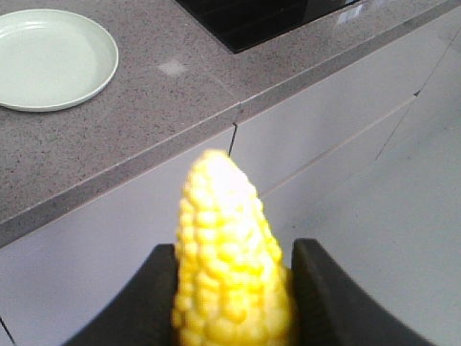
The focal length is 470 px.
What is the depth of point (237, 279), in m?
0.09
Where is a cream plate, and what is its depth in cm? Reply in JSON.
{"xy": [31, 59], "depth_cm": 65.6}
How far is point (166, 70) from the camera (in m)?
0.70
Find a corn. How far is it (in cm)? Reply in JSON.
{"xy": [233, 317], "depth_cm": 8.6}
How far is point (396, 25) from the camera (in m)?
0.88
